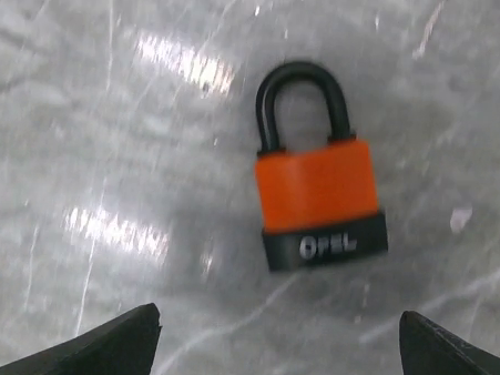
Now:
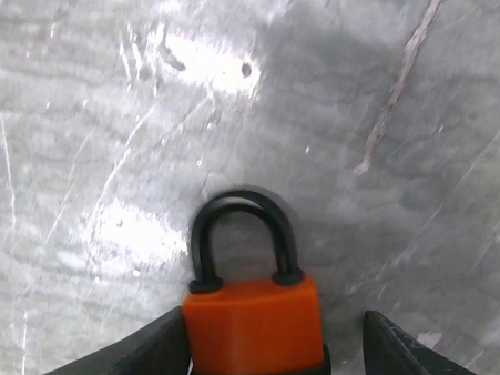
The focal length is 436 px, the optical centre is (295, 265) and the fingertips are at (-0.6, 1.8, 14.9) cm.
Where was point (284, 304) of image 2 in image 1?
[343, 157]
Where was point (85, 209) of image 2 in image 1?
[176, 76]
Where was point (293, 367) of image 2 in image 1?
[353, 216]
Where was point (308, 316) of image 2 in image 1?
[364, 169]
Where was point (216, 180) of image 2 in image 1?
[296, 55]
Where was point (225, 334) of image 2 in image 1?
[293, 188]
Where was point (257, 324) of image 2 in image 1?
[321, 176]
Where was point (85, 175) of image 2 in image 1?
[180, 44]
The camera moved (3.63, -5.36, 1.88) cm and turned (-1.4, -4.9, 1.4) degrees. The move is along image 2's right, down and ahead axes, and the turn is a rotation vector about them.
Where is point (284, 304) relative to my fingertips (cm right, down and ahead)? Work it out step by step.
In image 1: (343, 157)
Lens distortion: small
With the camera's turn undone = (343, 157) rotated by (1.4, 4.9, -1.4) degrees = (379, 143)
Parallax in y = 143 − 304 = -161 px
Pixels from centre = 143 − 265 = -122 px
Depth = (focal length × move down − pixels from centre × move ahead) ÷ parallax = (436 × (-5.36) − (-122) × 1.88) ÷ (-161) = (-2336.96 − (-229.36)) ÷ (-161) = -2107.6 ÷ (-161) = 13.1 cm
Right of the camera = (x − centre x) × depth ÷ focal length = (284 − 295) × 13.1 ÷ 436 = -0.3 cm
Down from the camera = (y − centre y) × depth ÷ focal length = (304 − 265) × 13.1 ÷ 436 = 1.2 cm
From the fingertips = (right, down, depth) − fingertips = (-0.3, 1.2, 13.1) − (-0.6, 1.8, 14.9) = (0.3, -0.6, -1.8) cm
Between the fingers? maybe
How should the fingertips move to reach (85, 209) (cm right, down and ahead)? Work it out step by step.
In image 1: (176, 76)
Lens distortion: small
With the camera's turn undone = (176, 76) rotated by (1.4, 4.9, -1.4) degrees = (210, 70)
Parallax in y = 70 − 209 = -139 px
Pixels from centre = 70 − 265 = -195 px
Depth = (focal length × move down − pixels from centre × move ahead) ÷ parallax = (436 × (-5.36) − (-195) × 1.88) ÷ (-139) = (-2336.96 − (-366.6)) ÷ (-139) = -1970.36 ÷ (-139) = 14.2 cm
Right of the camera = (x − centre x) × depth ÷ focal length = (85 − 295) × 14.2 ÷ 436 = -6.8 cm
Down from the camera = (y − centre y) × depth ÷ focal length = (209 − 265) × 14.2 ÷ 436 = -1.8 cm
From the fingertips = (right, down, depth) − fingertips = (-6.8, -1.8, 14.2) − (-0.6, 1.8, 14.9) = (-6.2, -3.6, -0.7) cm
Between the fingers? no
